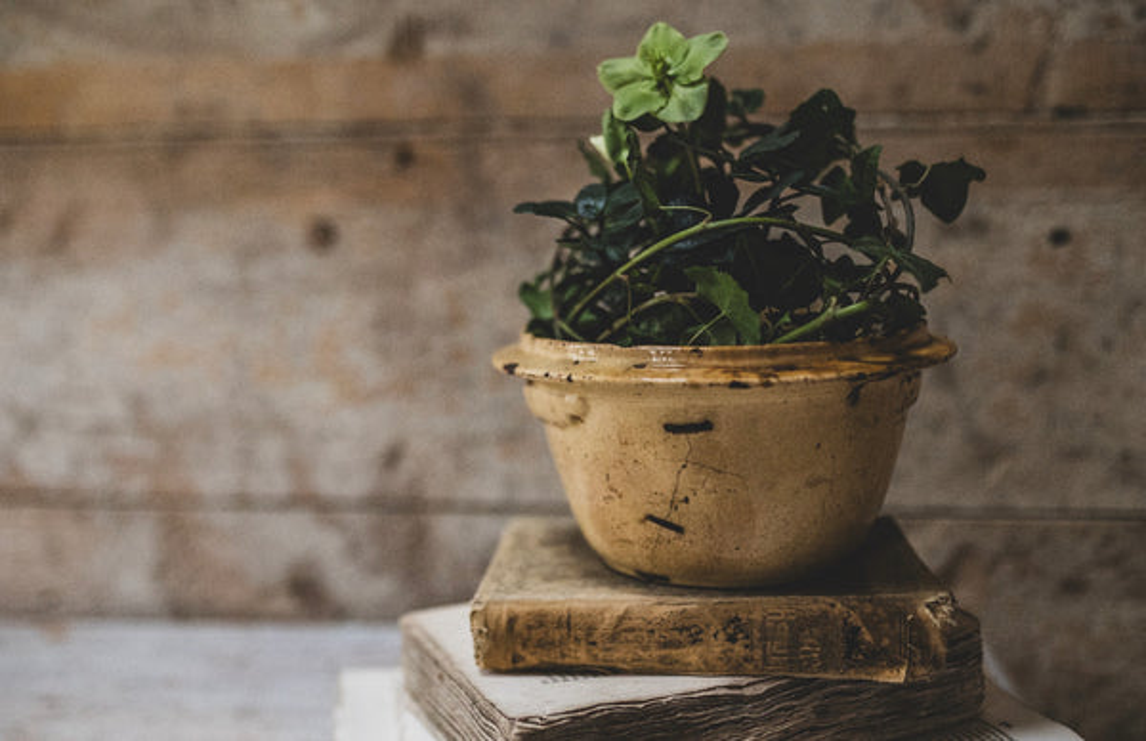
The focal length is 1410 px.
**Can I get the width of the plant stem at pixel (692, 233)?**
0.4 cm

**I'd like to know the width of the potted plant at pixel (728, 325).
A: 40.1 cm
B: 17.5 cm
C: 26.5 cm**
B

